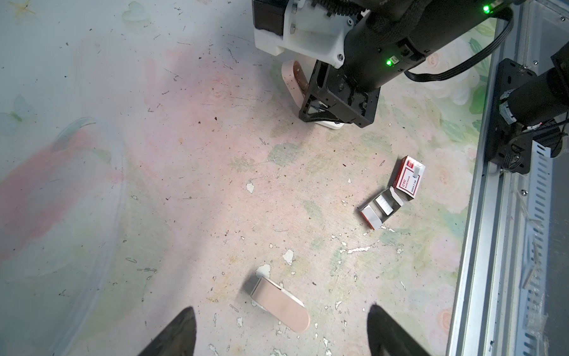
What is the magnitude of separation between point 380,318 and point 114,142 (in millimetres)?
317

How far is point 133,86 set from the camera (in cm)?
28.2

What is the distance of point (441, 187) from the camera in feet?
1.070

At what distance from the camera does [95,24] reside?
0.296 metres

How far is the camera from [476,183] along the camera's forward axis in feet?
1.111

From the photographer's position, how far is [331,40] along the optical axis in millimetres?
188

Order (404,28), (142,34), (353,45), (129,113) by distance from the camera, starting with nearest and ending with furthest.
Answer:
(404,28), (353,45), (129,113), (142,34)

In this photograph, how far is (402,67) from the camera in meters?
0.174

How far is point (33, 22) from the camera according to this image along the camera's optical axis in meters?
0.281

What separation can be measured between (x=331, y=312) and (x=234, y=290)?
120mm

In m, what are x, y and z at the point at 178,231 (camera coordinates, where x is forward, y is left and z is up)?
(0.244, 0.124, -0.059)

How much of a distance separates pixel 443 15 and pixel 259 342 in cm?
30.4

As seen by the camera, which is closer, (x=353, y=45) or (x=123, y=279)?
(x=353, y=45)

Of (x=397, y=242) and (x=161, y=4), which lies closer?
(x=397, y=242)

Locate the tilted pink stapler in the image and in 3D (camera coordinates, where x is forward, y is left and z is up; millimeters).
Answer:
(293, 80), at (262, -10, 107)

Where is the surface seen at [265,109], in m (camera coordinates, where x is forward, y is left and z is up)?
(0.308, 0.028, 0.089)

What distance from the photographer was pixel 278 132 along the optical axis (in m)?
0.301

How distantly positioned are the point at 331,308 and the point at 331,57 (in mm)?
252
